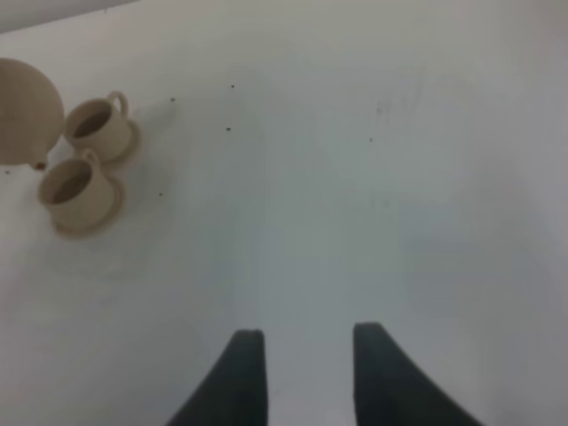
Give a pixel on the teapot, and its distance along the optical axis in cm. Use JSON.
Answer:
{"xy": [26, 110], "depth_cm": 45.0}

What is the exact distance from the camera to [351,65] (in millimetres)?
560

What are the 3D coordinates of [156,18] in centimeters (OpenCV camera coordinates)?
(-16.3, -25.7, 70.0)

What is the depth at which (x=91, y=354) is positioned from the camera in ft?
1.38

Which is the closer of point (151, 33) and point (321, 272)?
point (321, 272)

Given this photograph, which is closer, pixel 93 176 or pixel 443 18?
pixel 93 176

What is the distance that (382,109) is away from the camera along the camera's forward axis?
0.51 m

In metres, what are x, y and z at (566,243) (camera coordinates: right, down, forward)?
(0.203, 0.019, 0.385)

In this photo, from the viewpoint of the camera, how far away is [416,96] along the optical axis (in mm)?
512

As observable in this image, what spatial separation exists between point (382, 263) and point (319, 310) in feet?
0.20

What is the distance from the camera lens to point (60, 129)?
49.5 centimetres

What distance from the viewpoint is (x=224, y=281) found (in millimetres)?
433

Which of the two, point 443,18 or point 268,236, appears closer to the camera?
point 268,236

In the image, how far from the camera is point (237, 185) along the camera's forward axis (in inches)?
19.53

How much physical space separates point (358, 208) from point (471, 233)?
91 millimetres

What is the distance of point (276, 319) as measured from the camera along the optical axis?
40.2 centimetres

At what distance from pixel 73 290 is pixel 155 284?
0.08 metres

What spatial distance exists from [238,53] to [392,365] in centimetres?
56.7
